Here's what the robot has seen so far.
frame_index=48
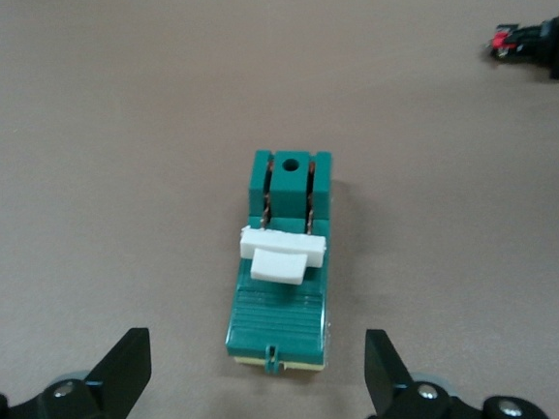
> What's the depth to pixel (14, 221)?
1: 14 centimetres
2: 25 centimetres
2
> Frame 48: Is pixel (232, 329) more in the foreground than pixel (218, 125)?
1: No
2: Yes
2
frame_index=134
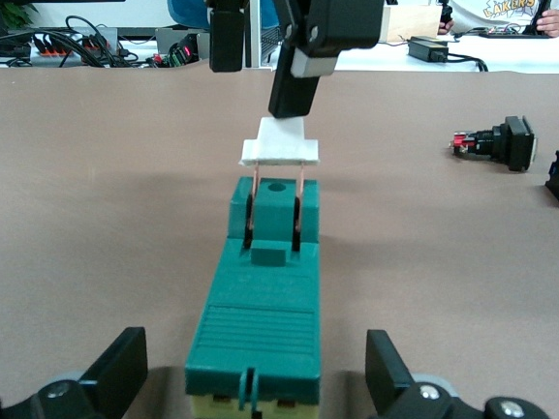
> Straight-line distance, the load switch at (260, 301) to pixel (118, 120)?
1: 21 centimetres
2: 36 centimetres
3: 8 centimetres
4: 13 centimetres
2
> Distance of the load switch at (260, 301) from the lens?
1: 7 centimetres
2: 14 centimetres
2
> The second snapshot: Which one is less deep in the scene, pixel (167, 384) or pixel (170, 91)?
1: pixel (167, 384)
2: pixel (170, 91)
1
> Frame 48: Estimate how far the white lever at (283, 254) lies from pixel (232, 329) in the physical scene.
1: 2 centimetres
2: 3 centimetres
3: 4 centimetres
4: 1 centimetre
3
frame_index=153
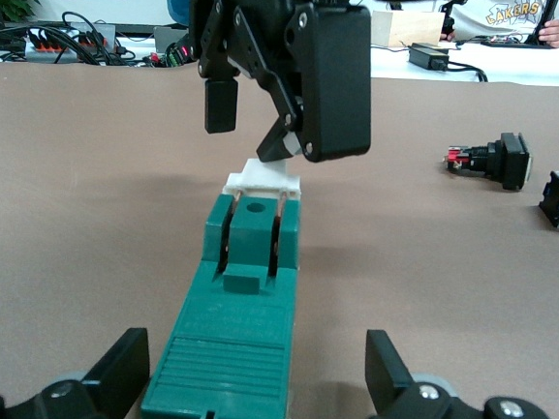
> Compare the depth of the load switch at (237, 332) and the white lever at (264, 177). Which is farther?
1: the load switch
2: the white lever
2
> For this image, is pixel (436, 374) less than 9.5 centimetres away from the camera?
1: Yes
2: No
2
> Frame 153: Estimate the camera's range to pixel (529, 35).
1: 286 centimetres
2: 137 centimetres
2
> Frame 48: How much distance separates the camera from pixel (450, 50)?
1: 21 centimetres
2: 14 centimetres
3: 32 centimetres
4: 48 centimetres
3
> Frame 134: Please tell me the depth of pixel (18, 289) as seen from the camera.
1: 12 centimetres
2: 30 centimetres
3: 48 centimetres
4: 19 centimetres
4
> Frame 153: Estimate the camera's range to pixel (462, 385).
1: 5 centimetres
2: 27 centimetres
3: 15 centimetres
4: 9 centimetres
3
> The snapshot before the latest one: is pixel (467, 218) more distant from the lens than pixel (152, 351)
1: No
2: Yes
2
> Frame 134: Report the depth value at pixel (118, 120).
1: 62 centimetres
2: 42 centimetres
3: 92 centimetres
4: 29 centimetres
2
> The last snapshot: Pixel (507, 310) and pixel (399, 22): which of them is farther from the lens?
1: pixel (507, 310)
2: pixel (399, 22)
2
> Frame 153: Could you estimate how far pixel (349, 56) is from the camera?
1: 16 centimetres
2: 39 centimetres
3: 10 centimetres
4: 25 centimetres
1
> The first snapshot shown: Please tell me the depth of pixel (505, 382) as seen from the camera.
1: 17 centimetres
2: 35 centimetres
1
